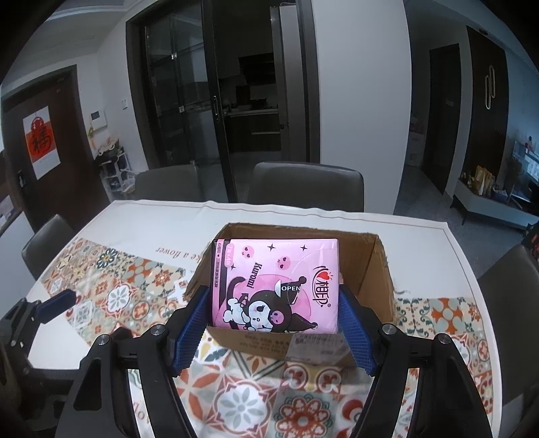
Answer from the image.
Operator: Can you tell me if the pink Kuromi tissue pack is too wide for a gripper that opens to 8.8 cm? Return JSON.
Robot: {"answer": false}
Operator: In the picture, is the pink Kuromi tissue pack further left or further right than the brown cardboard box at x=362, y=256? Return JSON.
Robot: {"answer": "left"}
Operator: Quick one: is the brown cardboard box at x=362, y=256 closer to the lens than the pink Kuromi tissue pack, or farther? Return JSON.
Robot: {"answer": "farther"}
